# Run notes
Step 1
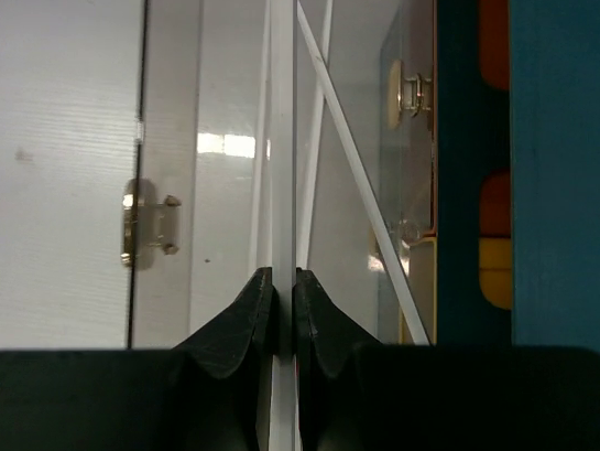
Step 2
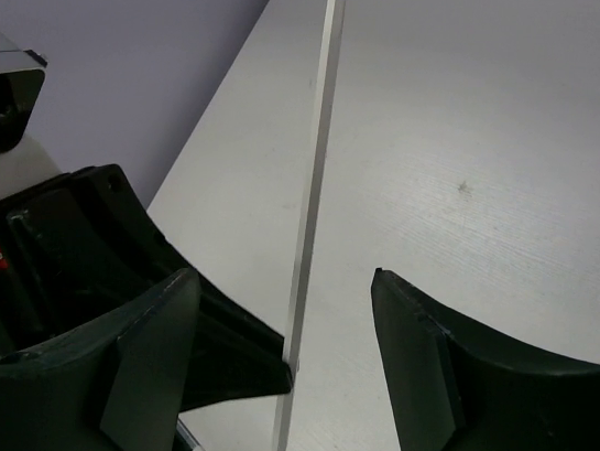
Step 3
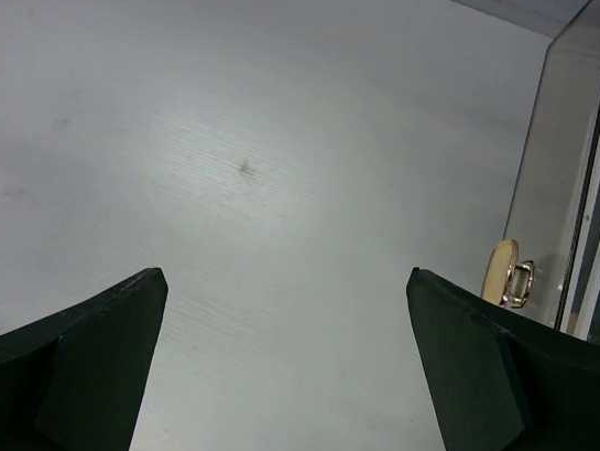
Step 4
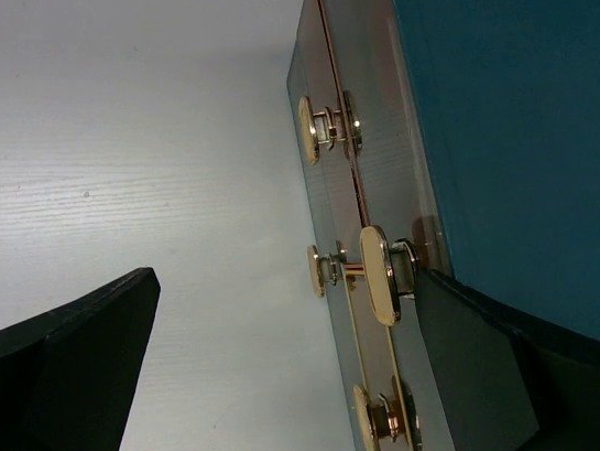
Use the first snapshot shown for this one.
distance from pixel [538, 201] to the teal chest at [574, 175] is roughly 0.6 inches
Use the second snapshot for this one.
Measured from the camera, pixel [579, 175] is 17.2 inches away.
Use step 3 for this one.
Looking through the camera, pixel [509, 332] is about 3.5 inches away.
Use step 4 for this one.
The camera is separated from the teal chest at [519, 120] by 5.6 inches.
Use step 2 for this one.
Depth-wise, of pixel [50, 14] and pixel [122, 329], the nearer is pixel [122, 329].
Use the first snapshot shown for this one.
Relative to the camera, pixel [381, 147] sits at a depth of 14.8 inches.
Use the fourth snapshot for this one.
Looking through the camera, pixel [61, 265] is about 13.1 inches away.
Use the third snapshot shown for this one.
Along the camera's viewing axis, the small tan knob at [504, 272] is 8.2 inches out.
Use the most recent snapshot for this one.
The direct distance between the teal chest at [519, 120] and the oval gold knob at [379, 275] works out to 2.8 inches.
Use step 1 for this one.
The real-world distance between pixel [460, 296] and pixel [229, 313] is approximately 5.8 inches.
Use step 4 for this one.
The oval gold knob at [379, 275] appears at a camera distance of 6.6 inches.
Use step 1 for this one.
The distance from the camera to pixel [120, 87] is 14.8 inches.
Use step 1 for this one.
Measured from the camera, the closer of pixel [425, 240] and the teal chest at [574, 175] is the teal chest at [574, 175].
